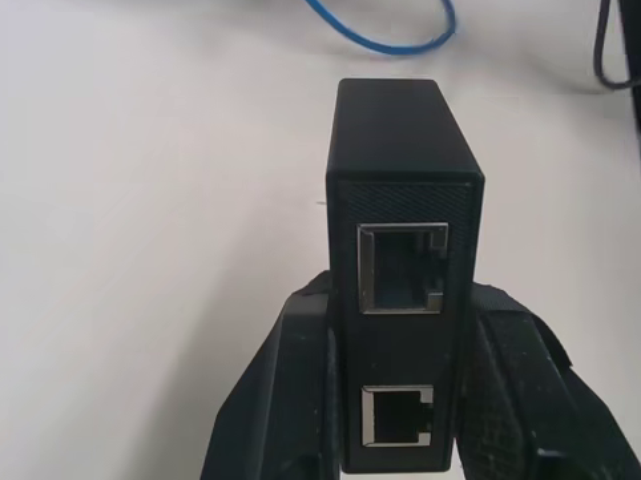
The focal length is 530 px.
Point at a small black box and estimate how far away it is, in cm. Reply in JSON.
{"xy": [402, 261], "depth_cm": 7.1}
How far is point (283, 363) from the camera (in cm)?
6.7
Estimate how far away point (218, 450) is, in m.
0.061
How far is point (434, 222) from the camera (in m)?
0.069
